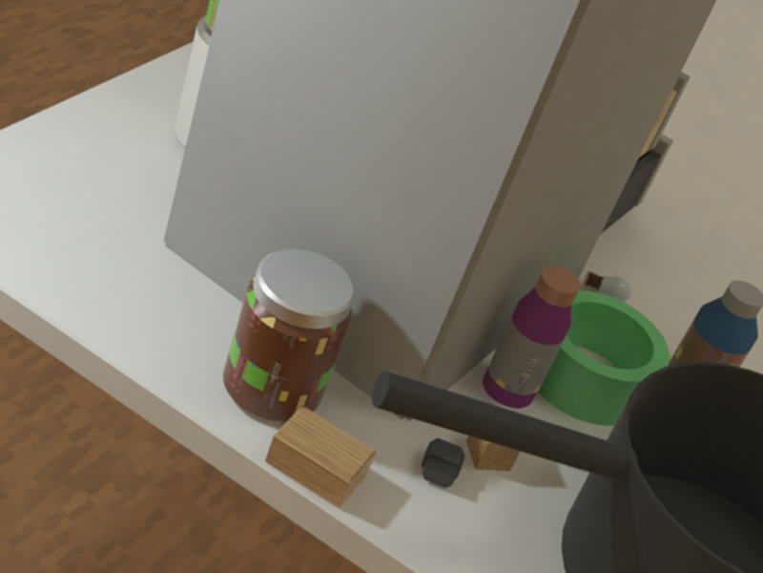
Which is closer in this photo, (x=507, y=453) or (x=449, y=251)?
(x=449, y=251)

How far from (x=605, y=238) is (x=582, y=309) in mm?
185

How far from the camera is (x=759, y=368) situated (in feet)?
3.61

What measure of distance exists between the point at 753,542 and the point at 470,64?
412mm

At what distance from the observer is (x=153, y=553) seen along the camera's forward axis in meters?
1.63

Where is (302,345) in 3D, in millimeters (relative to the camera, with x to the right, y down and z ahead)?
(-51, 38, 834)

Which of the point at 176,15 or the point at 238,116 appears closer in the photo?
the point at 238,116

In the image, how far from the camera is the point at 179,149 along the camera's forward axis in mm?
1100

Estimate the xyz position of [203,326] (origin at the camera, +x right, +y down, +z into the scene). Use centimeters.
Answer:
(-13.0, 2.9, 93.8)

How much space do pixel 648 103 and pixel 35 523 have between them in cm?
101.0

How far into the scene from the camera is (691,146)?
1.38m

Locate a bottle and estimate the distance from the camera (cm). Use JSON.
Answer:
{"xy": [532, 339], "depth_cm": 92.6}

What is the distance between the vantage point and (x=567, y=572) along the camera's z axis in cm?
85.1

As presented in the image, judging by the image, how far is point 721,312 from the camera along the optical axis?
38.98 inches

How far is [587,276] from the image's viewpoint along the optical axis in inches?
43.33

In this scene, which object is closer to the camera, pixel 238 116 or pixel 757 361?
pixel 238 116

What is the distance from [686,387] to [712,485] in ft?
0.34

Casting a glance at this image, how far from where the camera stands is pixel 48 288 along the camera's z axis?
0.92 metres
